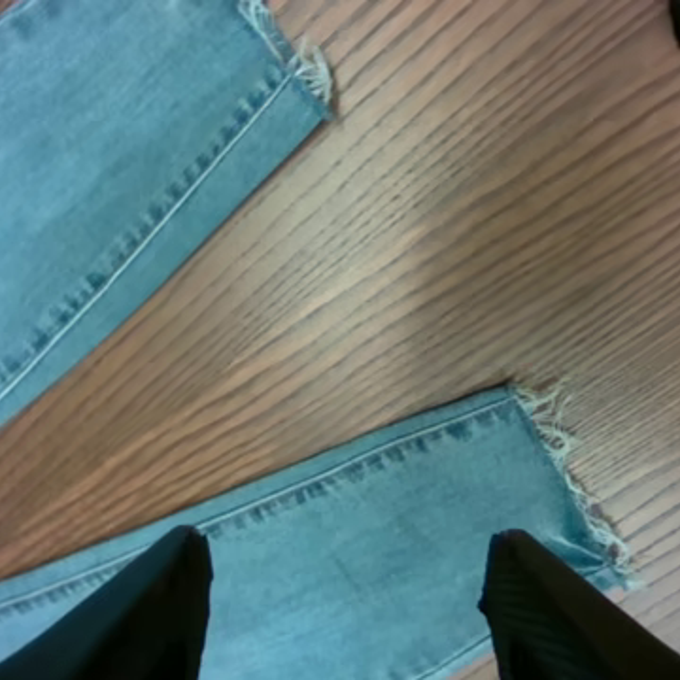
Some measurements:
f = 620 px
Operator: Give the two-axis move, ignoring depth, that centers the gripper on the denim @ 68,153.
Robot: Left 14 centimetres, then up 3 centimetres.
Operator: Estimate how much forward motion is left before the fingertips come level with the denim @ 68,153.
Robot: 23 centimetres.
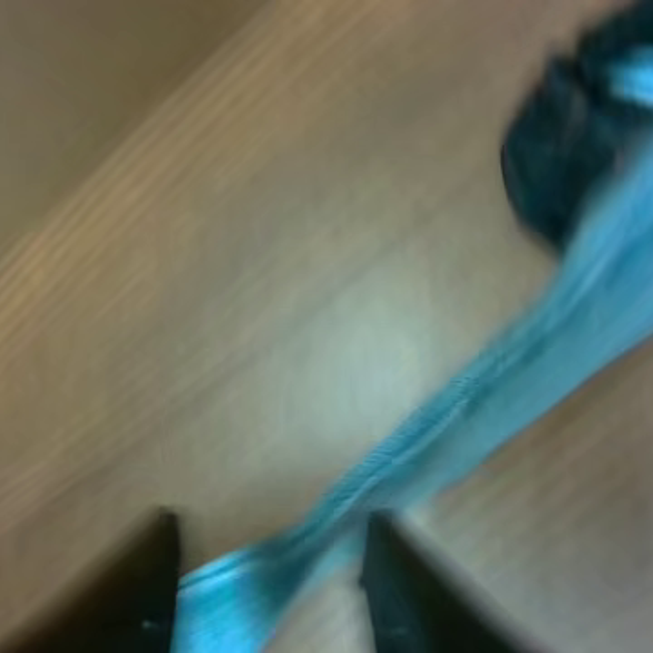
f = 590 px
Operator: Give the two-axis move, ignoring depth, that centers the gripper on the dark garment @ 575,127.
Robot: Right 15 centimetres, then up 4 centimetres.
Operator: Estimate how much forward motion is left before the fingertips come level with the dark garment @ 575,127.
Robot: 23 centimetres.
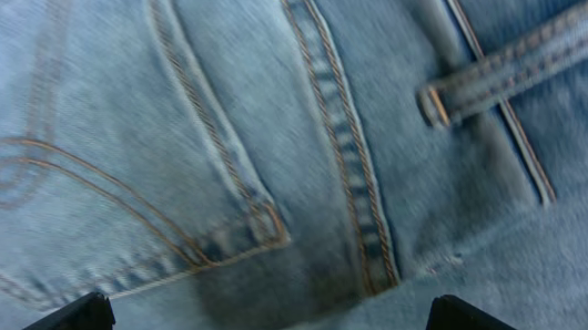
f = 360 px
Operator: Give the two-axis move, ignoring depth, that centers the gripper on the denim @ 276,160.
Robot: Right 0 centimetres, then up 3 centimetres.
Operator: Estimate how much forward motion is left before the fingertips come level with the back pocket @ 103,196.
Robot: 5 centimetres.
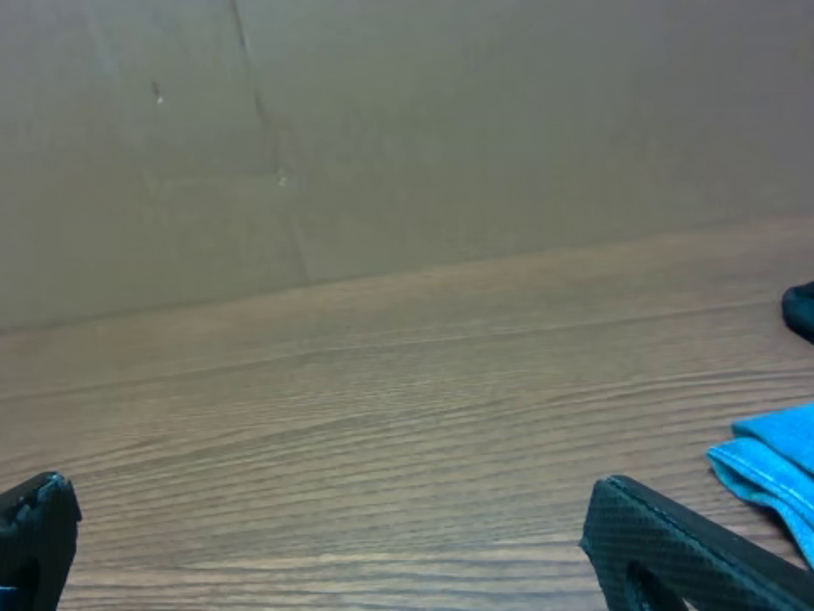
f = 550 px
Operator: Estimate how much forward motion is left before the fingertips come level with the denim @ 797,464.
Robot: 14 centimetres.
